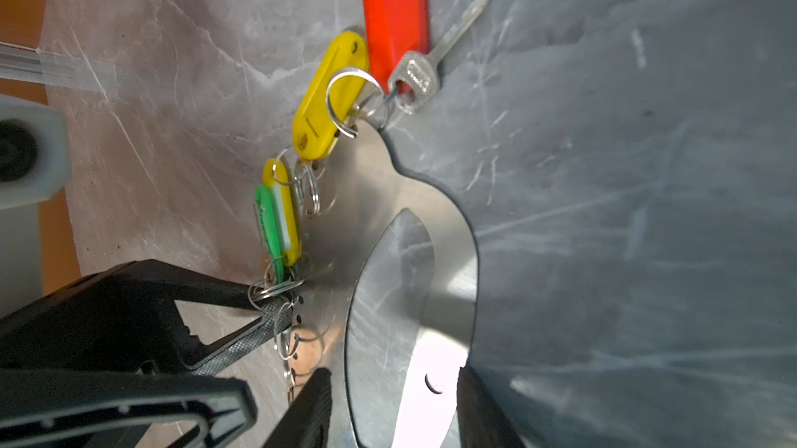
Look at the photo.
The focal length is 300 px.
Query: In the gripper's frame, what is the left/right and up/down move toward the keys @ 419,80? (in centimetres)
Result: 1.0 to the right, then 8.1 up
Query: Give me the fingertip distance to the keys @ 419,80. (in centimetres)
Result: 8.9
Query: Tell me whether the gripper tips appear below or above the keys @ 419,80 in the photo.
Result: below
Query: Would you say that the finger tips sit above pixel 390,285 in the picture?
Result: no
